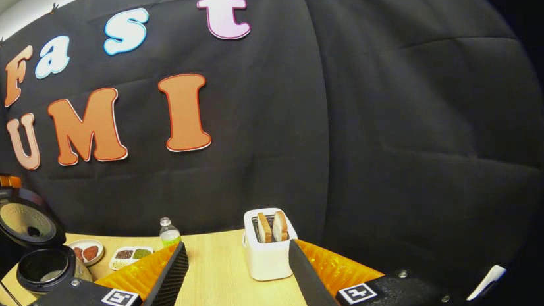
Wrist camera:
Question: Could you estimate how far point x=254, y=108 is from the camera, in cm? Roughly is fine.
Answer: 74 centimetres.

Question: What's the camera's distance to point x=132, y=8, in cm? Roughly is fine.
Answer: 51 centimetres.

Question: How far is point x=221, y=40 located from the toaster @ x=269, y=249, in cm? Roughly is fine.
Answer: 77 centimetres.

